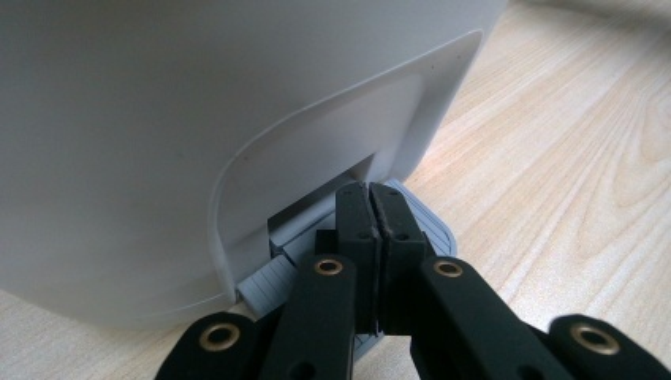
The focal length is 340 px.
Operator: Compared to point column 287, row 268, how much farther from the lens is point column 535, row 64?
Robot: About 12.5 centimeters further away.
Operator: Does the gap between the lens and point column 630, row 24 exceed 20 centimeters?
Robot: Yes.
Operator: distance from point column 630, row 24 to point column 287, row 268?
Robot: Looks like 33.3 centimeters.
